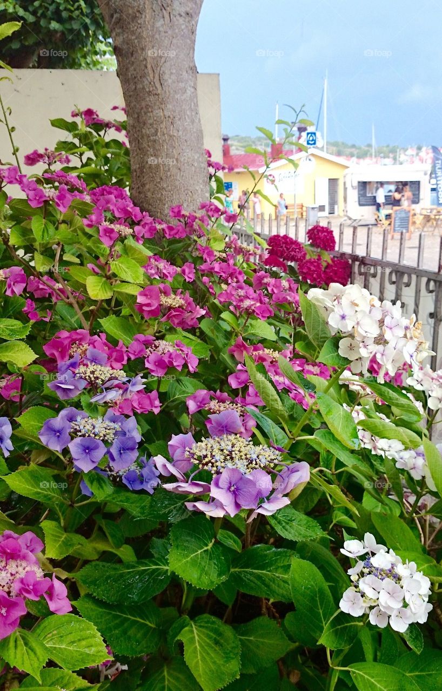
Measured across, the white hydrangea flower at (x=385, y=587) comes to 12.3 centimetres.
The camera is separated from the purple hydrangea flower at (x=234, y=490) by 90.0 centimetres.
The purple hydrangea flower at (x=234, y=490) has a width of 5.4 centimetres.
Physically, the flower cluster at (x=231, y=471) is about 17.0 centimetres in length.
